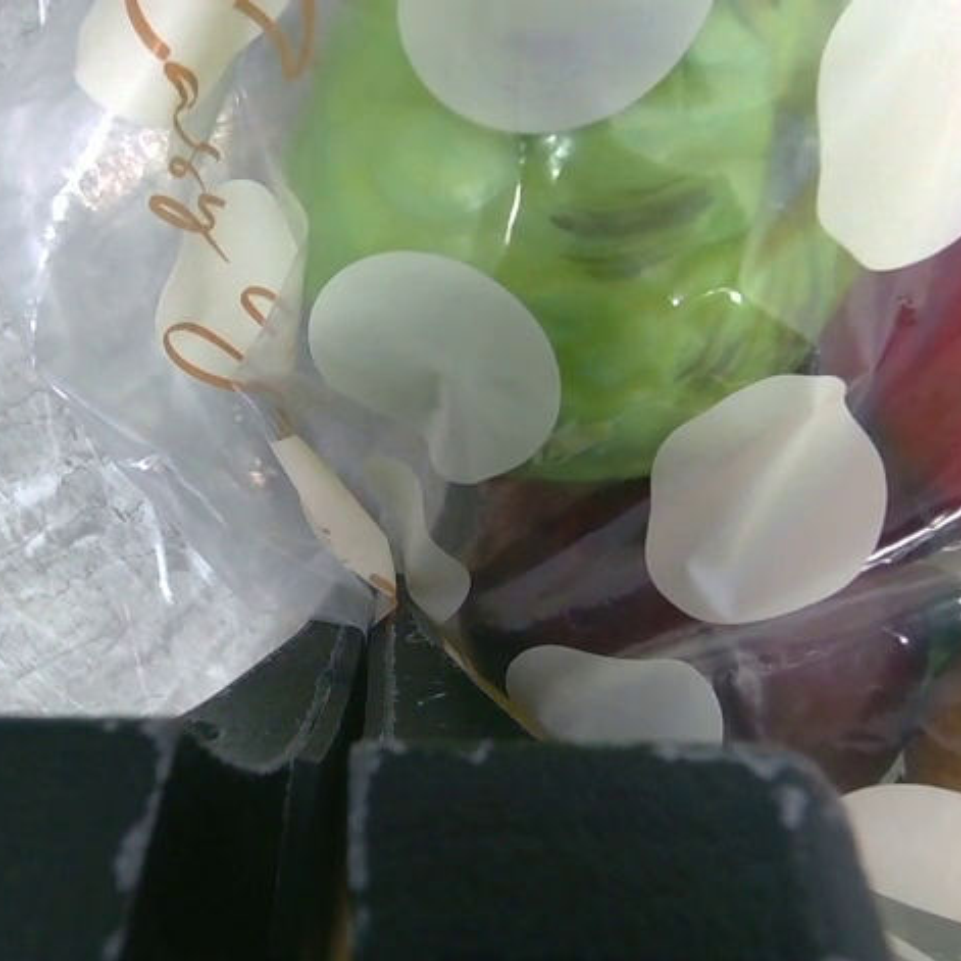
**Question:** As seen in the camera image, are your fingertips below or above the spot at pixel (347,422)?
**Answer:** below

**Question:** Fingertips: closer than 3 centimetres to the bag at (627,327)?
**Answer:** nope

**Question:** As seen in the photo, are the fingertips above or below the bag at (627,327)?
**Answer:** below

